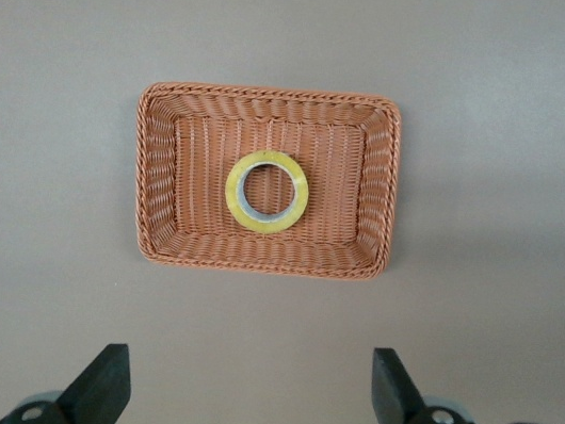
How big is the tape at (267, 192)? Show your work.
Real size ≈ 11.2 cm
Edge pixels: (248, 228), (285, 153)
Apparent size = √((285 − 248)² + (228 − 153)²) = 84 px
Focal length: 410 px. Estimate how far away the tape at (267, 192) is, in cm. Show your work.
Distance = focal length × real size ÷ apparent size = 410 × 11.2 ÷ 84 = 54.7 cm
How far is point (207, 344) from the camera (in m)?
0.645
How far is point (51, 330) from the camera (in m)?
0.651
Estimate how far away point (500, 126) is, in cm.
58.3
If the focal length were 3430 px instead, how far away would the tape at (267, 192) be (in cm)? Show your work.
Distance = focal length × real size ÷ apparent size = 3430 × 11.2 ÷ 84 = 457.3 cm
